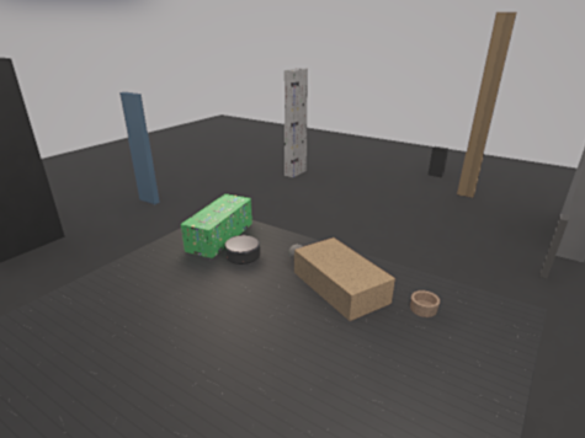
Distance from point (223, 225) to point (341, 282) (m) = 0.36
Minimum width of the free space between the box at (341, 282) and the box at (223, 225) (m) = 0.20
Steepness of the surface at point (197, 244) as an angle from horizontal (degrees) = 90
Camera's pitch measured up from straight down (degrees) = 65
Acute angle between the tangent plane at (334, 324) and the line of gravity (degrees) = 90
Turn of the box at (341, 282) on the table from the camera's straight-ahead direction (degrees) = 32
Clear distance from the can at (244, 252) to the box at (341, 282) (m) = 0.10
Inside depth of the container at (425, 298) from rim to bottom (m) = 0.02
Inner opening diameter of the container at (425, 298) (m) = 0.04
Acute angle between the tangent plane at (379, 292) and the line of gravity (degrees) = 1
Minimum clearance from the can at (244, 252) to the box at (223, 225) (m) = 0.02
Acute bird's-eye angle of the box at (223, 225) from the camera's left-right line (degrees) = 68
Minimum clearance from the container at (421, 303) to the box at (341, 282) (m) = 0.04
